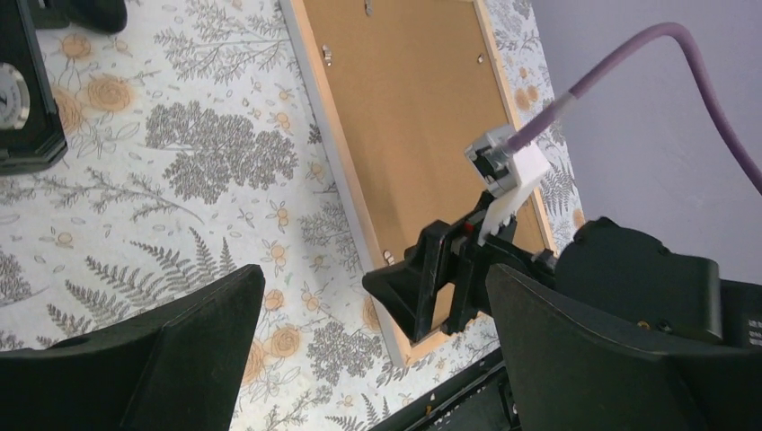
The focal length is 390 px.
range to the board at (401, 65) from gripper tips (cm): 39
